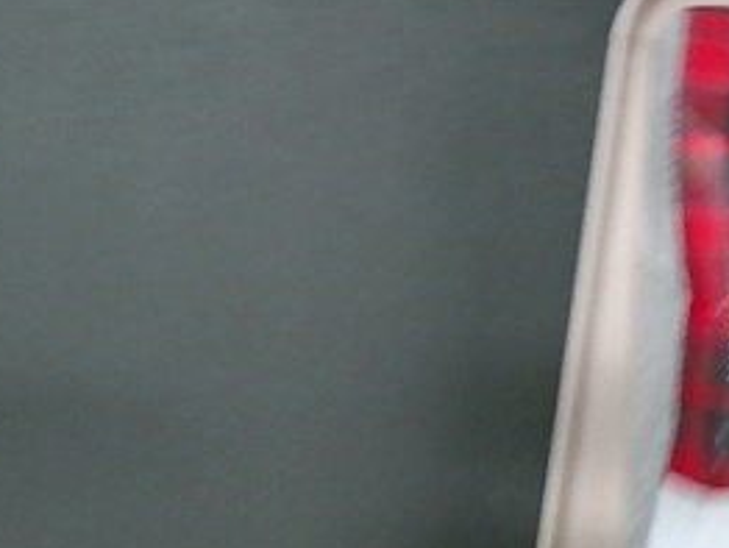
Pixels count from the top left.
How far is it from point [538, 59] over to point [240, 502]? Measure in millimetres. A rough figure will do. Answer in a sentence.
In the real scene, point [538, 59] and point [240, 502] are separated by 183 millimeters, point to point.
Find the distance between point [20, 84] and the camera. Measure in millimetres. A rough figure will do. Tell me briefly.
In camera coordinates, point [20, 84] has a depth of 379 millimeters.
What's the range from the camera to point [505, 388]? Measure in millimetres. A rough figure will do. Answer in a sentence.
The distance between the camera and point [505, 388] comes out to 370 millimeters.
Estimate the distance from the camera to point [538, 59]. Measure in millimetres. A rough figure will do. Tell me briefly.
The camera sees point [538, 59] at a depth of 359 millimeters.
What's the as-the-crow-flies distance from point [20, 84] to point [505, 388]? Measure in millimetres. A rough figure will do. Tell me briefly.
The Euclidean distance from point [20, 84] to point [505, 388] measures 190 millimeters.
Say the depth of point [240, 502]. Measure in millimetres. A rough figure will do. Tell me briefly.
Looking through the camera, point [240, 502] is about 384 millimeters away.
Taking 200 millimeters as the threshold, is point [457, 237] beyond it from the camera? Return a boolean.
true
